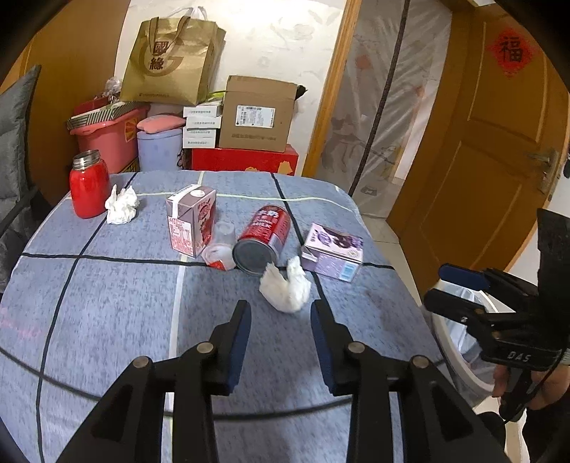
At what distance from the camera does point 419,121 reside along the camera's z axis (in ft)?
3.508

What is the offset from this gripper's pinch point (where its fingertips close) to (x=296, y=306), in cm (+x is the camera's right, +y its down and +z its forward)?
(1.4, 2.2, 8.0)

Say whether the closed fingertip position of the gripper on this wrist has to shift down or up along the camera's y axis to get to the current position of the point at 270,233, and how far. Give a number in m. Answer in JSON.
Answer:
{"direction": "up", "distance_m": 0.051}

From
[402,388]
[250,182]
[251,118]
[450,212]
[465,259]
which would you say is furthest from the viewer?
[450,212]

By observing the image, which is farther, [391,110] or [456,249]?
[391,110]

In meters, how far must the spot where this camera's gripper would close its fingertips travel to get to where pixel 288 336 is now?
0.083

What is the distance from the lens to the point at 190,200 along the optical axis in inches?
8.28

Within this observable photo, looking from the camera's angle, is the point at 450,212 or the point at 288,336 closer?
the point at 288,336

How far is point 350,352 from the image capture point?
74 mm

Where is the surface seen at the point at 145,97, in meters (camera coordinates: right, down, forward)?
(-0.453, -0.501, 0.489)

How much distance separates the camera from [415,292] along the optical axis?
3.421ft

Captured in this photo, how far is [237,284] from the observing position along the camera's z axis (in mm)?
233

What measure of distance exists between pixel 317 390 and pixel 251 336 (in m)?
0.078

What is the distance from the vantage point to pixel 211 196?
0.772 ft

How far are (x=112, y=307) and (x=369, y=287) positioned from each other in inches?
11.86

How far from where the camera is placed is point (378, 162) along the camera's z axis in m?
1.281

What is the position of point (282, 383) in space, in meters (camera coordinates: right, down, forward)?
(0.000, 0.114, 0.160)

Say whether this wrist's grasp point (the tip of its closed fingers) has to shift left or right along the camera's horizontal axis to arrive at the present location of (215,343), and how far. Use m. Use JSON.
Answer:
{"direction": "left", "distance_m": 0.028}

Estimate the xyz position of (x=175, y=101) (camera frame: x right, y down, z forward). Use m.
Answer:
(-0.351, -0.486, 0.536)

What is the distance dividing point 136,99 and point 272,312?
2.608 ft

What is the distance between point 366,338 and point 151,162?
0.821 m

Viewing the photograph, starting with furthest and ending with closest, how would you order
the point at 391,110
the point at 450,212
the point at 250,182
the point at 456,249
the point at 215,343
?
the point at 391,110, the point at 450,212, the point at 456,249, the point at 250,182, the point at 215,343

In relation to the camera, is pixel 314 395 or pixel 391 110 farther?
pixel 391 110

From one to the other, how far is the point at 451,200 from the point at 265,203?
106.7 cm

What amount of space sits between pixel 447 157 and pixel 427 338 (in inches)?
47.86

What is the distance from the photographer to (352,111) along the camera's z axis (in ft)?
3.410

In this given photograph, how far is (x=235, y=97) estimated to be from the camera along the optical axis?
22.92 inches
